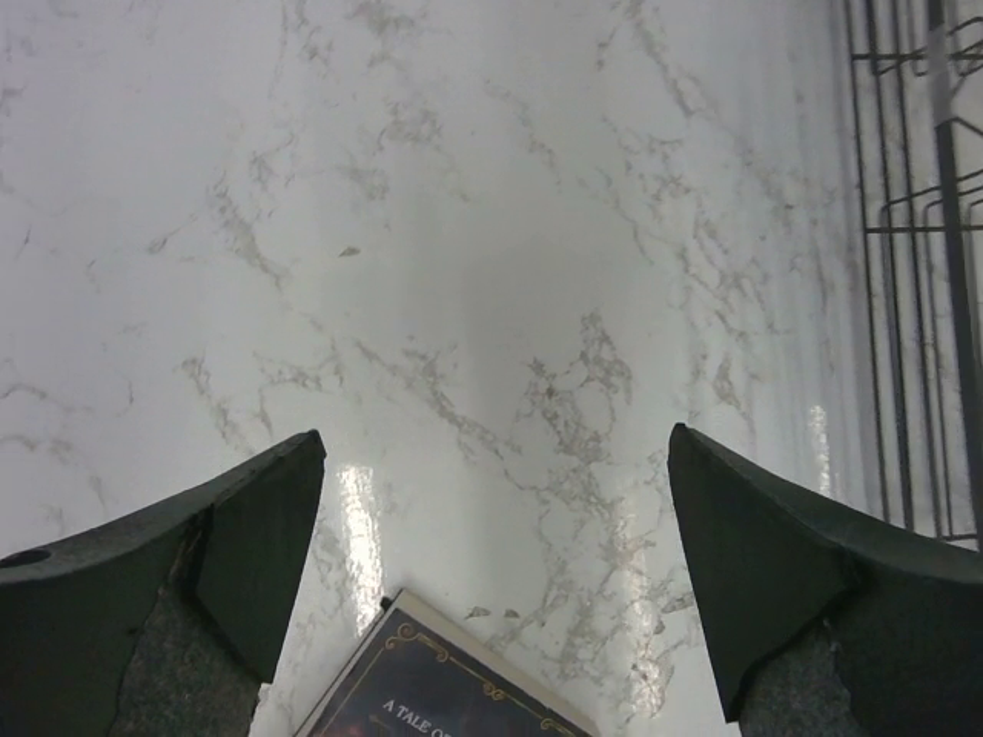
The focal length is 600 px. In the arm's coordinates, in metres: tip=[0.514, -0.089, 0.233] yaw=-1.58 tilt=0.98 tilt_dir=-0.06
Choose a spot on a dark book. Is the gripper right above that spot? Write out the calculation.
Dark book: pixel (418, 676)
Spot straight below the gripper: (467, 436)
Error right in the picture ≈ -0.027 m
Error up in the picture ≈ -0.133 m
Picture right, in the arm's axes = (cos(yaw), sin(yaw)) = (cos(-1.58), sin(-1.58)) = (-0.009, -1.000)
Picture up, in the arm's axes = (-sin(yaw), cos(yaw)) = (1.000, -0.009)
Move = error right · picture right + error up · picture up = -0.027 · (-0.009, -1.000) + (-0.133) · (1.000, -0.009) = (-0.133, 0.028) m
New position = tip + move = (0.514, -0.089) + (-0.133, 0.028) = (0.381, -0.061) m
Length of the move = √((-0.133)² + 0.028²) = 0.136 m
Lined up (within 0.02 m)? 0.136 ≥ 0.02, so no
